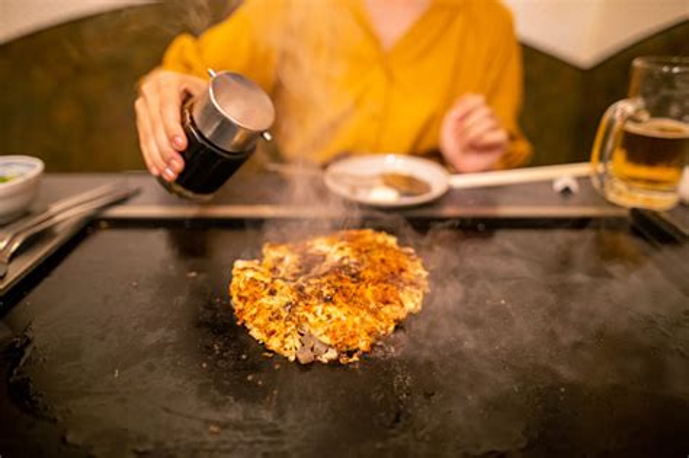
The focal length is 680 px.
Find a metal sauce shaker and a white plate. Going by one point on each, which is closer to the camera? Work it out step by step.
Metal sauce shaker: at (220, 133), depth ≈ 65.7 cm
White plate: at (383, 191), depth ≈ 81.7 cm
Comparison: 65.7 < 81.7
Closer: metal sauce shaker
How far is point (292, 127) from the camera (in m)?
1.042
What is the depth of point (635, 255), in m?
0.736
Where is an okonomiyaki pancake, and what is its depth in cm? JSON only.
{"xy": [327, 294], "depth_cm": 63.5}
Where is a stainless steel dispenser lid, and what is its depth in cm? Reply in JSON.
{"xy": [233, 112], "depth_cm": 65.6}
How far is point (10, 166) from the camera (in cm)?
75.7
